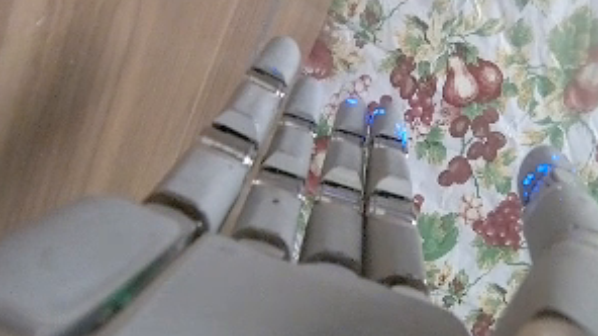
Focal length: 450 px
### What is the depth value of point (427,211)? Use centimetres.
About 69.3 cm

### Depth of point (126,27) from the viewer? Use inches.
About 8.9 in

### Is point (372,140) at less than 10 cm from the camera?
Nope

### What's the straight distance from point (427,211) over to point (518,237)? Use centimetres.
About 15.2 cm

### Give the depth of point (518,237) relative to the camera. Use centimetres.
About 66.8 cm

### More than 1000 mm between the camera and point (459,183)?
Nope

